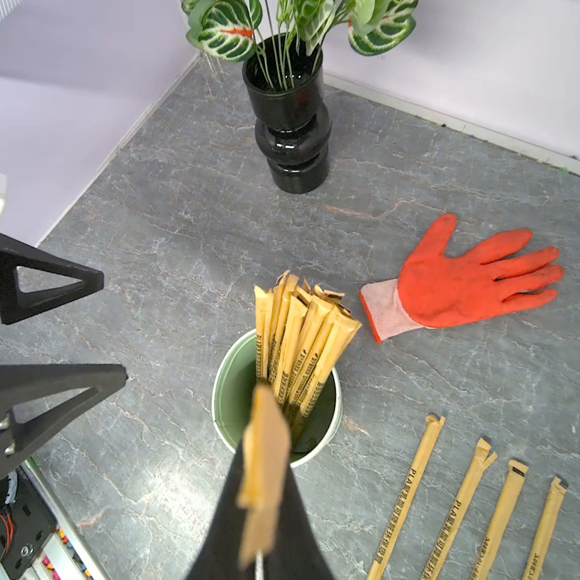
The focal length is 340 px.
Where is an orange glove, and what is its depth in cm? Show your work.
Location: (476, 287)
Edges: (446, 214), (471, 322)
Apparent span = √((471 − 446)² + (322 − 214)²) = 111 px
Actual span ≈ 13.4 cm
Distance from the camera = focal length × actual span ÷ apparent span = 340 × 13.4 ÷ 111 = 41.0 cm
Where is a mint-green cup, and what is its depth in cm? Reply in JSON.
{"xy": [234, 385], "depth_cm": 30.4}
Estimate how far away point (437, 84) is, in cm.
48.8
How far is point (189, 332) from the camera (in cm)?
48.4
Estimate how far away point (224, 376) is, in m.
0.293
